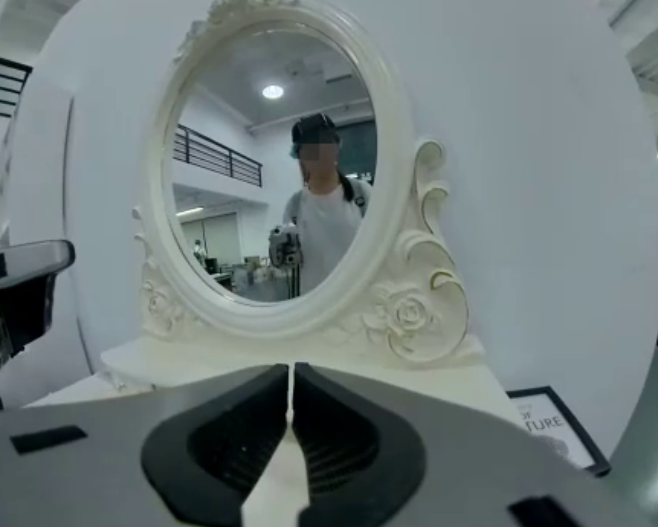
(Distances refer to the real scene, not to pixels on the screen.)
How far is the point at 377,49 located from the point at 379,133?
5.40 inches

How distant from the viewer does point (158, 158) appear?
15.94 inches

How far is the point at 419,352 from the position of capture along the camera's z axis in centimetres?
32.6

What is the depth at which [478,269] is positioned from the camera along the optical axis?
32.5 centimetres

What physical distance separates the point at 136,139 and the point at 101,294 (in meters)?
0.53

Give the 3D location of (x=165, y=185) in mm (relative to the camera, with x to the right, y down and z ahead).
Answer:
(-365, -175, 426)

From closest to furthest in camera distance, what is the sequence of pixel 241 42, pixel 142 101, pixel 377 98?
pixel 377 98
pixel 241 42
pixel 142 101

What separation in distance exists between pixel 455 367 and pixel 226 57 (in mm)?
734

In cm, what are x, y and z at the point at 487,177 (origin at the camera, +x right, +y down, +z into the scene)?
(22.9, -11.8, 29.1)

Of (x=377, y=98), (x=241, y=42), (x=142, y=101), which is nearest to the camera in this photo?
(x=377, y=98)

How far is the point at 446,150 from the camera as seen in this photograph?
29.0cm

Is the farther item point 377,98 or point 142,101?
point 142,101

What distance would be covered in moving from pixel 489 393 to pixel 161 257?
1.979 ft

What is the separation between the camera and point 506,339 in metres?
0.34

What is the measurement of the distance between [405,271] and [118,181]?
749 mm

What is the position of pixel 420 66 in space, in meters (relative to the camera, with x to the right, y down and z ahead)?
(0.148, -0.292, 0.275)

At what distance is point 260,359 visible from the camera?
0.39m

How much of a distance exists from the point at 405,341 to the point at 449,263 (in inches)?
4.95

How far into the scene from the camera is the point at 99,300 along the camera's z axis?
1.877 ft

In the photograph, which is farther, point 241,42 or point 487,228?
point 241,42

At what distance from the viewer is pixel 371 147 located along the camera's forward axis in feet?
1.04

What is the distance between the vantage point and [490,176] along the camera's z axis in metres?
0.29

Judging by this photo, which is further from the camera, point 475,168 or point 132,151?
point 132,151
